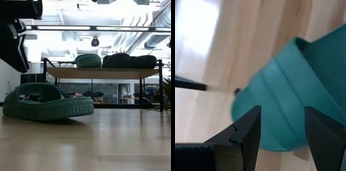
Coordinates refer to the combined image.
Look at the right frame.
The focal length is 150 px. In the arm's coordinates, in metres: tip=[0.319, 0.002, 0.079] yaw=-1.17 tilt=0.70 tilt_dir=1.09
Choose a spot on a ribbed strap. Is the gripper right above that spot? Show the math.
Ribbed strap: at (283, 102)
Spot straight below the gripper: (297, 113)
Error right in the picture ≈ -0.012 m
Error up in the picture ≈ 0.010 m
Picture right, in the arm's axes = (cos(yaw), sin(yaw)) = (cos(-1.17), sin(-1.17)) = (0.390, -0.921)
Picture up, in the arm's axes = (-sin(yaw), cos(yaw)) = (0.921, 0.390)
Move = error right × picture right + error up × picture up = -0.012 × (0.390, -0.921) + 0.010 × (0.921, 0.390) = (0.005, 0.015) m
Goal = tip + move = (0.319, 0.002) + (0.005, 0.015) = (0.324, 0.017) m
Length of the move = √(0.005² + 0.015²) = 0.016 m
Lined up (within 0.02 m)? 0.016 < 0.02, so yes
